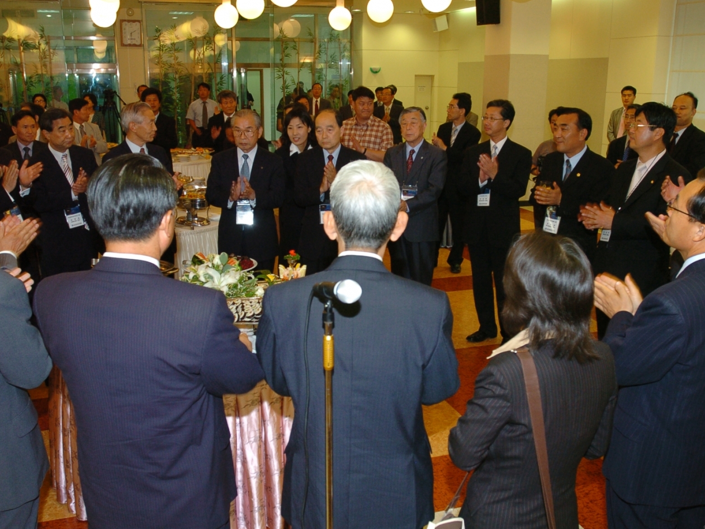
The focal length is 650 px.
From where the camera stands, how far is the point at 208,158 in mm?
8674

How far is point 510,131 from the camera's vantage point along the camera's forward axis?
954cm

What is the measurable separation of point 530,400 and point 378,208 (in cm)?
59

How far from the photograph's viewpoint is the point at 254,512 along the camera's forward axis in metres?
2.73

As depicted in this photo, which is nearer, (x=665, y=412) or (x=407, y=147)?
(x=665, y=412)

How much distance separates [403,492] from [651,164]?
280 cm

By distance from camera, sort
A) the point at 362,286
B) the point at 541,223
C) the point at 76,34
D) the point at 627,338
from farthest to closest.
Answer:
the point at 76,34
the point at 541,223
the point at 627,338
the point at 362,286

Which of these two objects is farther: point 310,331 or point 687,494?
point 687,494

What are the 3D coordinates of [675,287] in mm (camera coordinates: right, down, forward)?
(935, 66, 1905)

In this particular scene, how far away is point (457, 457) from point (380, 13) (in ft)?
24.4

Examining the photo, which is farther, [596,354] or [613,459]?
[613,459]

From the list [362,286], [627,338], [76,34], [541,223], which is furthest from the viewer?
[76,34]

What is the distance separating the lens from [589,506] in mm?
3059

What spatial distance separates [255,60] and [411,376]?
13.8 m

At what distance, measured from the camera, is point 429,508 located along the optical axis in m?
1.78

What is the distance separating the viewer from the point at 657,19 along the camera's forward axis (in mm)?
9475

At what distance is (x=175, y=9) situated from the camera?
13.4m

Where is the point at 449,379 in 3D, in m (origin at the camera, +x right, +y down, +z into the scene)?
(0.25, 0.30, 1.72)

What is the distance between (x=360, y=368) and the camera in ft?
5.39

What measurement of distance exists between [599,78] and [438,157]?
7.10 metres

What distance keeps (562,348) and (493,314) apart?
345cm

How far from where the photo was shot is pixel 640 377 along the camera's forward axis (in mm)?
1913

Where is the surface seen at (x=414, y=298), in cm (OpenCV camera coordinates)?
(16, 9, 165)
